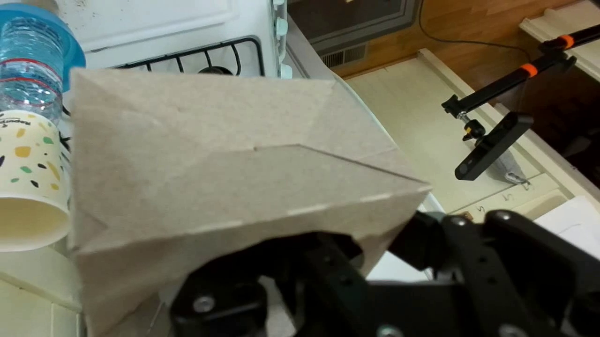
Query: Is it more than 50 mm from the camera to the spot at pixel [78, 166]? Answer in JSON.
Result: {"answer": true}
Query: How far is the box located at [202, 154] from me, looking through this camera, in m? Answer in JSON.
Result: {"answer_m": 0.115}
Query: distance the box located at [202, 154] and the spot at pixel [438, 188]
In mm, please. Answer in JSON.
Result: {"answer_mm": 1683}
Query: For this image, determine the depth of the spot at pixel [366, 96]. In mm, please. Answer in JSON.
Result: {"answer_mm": 2038}
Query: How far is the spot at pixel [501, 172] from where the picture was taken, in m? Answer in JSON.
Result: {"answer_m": 1.670}
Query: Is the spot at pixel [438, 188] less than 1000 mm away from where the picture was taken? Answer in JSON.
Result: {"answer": false}
